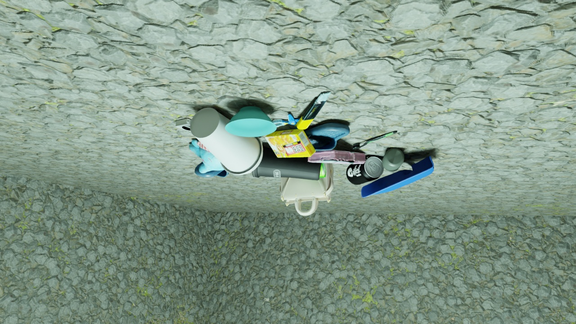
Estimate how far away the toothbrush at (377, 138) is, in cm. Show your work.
Opposite edges: (352, 147), (397, 132)
Actual size across the view ≈ 13.3 cm
Size in pixels = sqrt((397 - 352)^2 + (147 - 132)^2) = 47 px
Focal length ≈ 410 px
Distance = focal length * actual size / size in pixels = 410 * 13.3 / 47 = 116.0 cm
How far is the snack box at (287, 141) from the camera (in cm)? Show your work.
Opposite edges: (265, 137), (315, 151)
Actual size across the view ≈ 14.3 cm
Size in pixels = sqrt((315 - 265)^2 + (151 - 137)^2) = 52 px
Distance = focal length * actual size / size in pixels = 410 * 14.3 / 52 = 112.8 cm
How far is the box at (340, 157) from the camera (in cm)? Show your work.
Opposite edges: (308, 157), (366, 160)
Actual size across the view ≈ 17.6 cm
Size in pixels = sqrt((366 - 308)^2 + (160 - 157)^2) = 58 px
Distance = focal length * actual size / size in pixels = 410 * 17.6 / 58 = 124.4 cm
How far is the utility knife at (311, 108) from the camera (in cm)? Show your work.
Opposite edges: (325, 91), (299, 129)
Actual size across the view ≈ 10.6 cm
Size in pixels = sqrt((325 - 299)^2 + (129 - 91)^2) = 46 px
Distance = focal length * actual size / size in pixels = 410 * 10.6 / 46 = 94.5 cm
